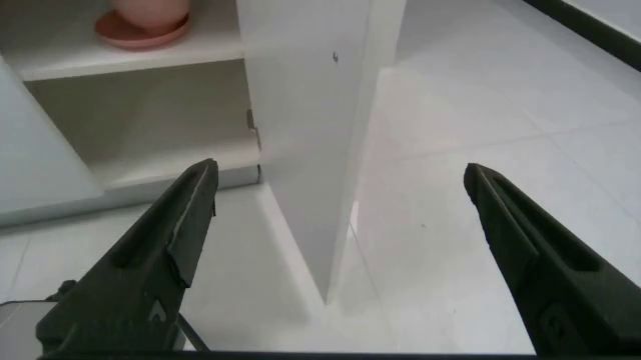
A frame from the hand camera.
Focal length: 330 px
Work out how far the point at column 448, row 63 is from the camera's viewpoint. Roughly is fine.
1358mm

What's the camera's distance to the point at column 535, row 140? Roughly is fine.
1063mm

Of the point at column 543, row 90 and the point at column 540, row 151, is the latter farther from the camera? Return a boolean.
False

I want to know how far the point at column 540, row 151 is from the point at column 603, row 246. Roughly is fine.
333mm

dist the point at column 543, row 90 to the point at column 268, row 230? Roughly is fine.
1170mm

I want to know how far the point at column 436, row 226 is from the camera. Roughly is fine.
841mm

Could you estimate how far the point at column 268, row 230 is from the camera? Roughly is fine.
807mm

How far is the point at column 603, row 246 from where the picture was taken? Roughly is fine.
818mm

